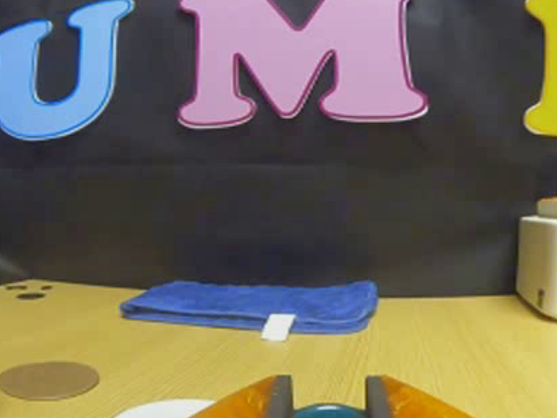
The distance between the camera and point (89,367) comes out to 37cm.
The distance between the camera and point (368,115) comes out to 61cm.
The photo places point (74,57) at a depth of 64cm.
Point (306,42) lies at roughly 61cm from the camera.
